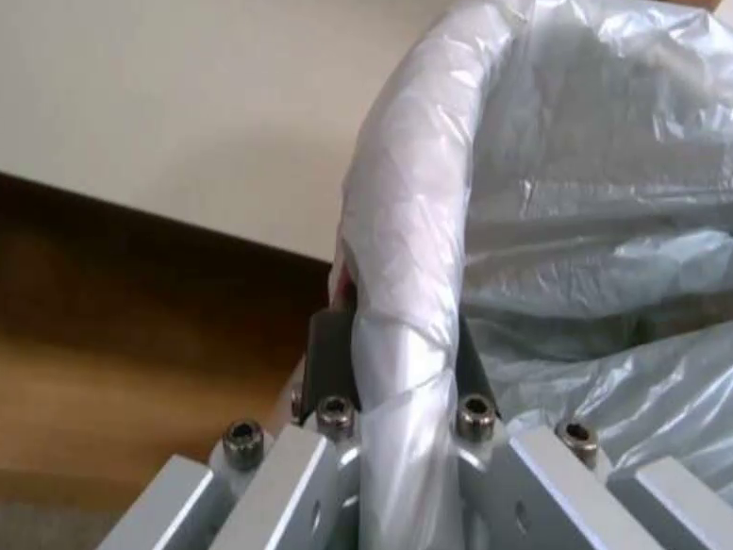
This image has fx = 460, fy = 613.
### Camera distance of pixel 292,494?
7.7 cm

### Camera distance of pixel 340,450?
9.9 cm

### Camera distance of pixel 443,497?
9.7 cm

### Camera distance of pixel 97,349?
40.1 cm

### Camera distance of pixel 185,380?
42.4 cm

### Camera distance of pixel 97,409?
37.2 cm

